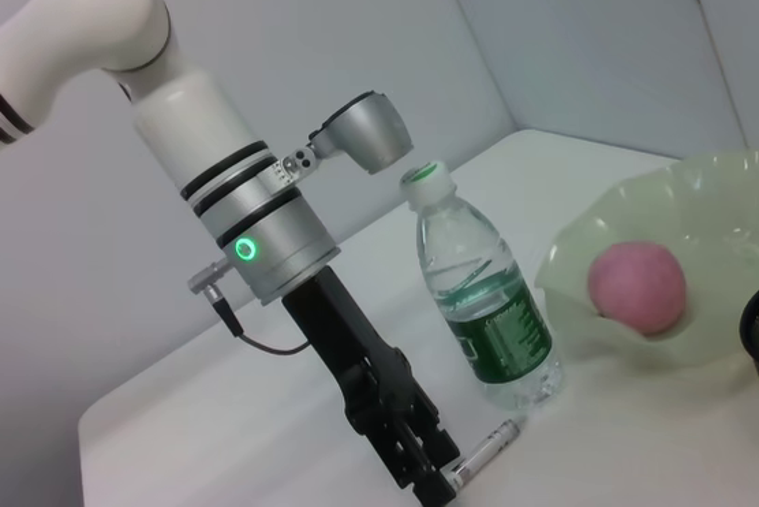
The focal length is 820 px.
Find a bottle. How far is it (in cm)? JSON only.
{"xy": [474, 280], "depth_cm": 51.9}
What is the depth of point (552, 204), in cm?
80.6
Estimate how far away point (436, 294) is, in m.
0.532
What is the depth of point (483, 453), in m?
0.527
